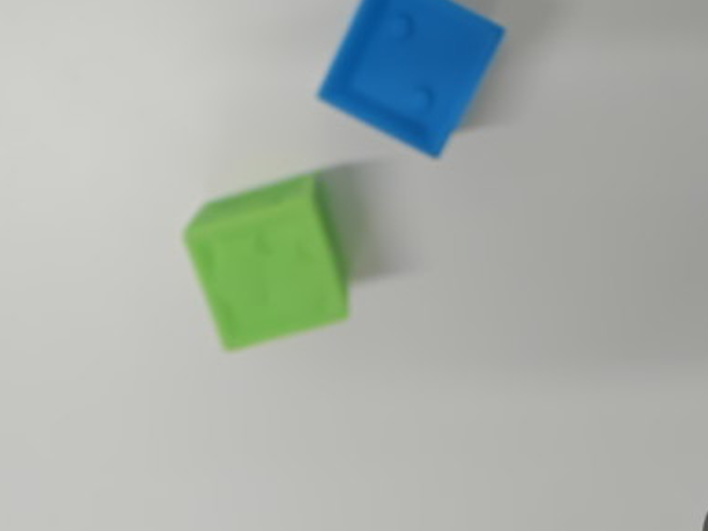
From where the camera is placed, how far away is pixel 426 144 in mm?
363

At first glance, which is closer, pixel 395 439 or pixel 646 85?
pixel 646 85

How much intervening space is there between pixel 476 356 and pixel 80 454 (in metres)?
0.20

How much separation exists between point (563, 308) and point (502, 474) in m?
0.09

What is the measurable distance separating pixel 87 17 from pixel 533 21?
7.48 inches

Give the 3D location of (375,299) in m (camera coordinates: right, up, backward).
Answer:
(0.010, -0.016, -0.434)

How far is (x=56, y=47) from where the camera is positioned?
1.329ft

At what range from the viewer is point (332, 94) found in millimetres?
360

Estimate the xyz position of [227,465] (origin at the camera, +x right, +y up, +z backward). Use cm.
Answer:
(-6.2, -9.9, -45.8)

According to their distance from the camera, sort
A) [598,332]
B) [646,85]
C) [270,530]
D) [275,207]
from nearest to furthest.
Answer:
[275,207], [646,85], [598,332], [270,530]

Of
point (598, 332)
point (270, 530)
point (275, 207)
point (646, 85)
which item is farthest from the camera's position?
point (270, 530)

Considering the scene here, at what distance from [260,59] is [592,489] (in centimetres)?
25.9

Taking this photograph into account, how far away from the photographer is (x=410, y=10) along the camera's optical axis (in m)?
0.35

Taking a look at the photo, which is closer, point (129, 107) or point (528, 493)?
point (129, 107)

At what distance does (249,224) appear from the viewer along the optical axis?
1.223ft

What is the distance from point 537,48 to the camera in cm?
40.3

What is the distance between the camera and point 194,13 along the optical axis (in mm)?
401

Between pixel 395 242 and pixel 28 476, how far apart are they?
0.709 feet

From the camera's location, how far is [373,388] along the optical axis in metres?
0.45

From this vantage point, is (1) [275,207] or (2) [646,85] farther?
(2) [646,85]

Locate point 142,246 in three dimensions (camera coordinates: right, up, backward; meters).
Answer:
(-0.097, 0.009, -0.429)

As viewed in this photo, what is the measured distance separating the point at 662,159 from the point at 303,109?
0.16 metres

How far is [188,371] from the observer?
0.45m
